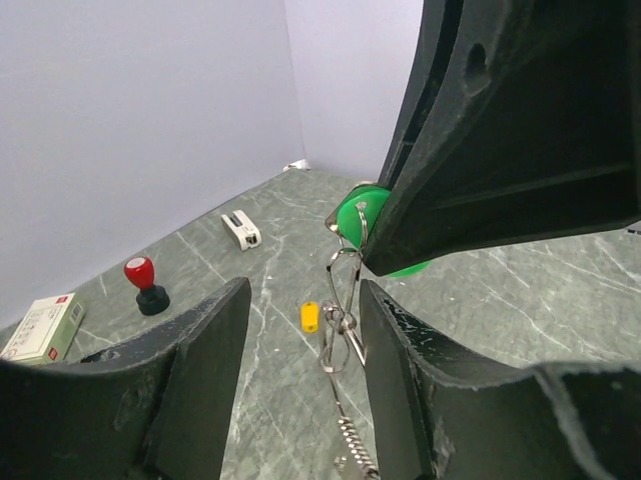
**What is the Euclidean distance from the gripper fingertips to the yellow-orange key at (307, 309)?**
34.9 cm.

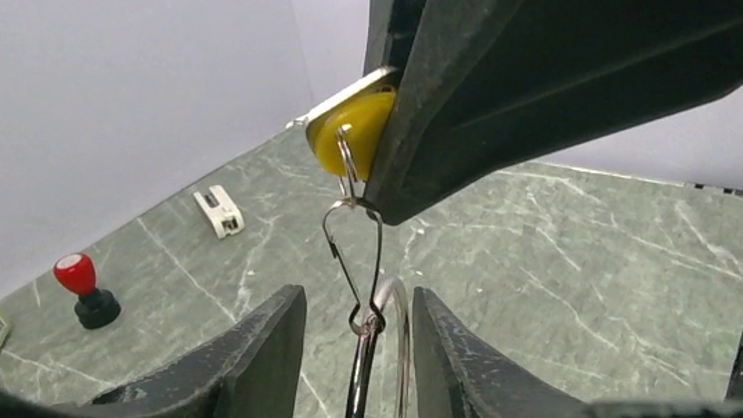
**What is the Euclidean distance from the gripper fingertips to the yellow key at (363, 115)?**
6.3 cm.

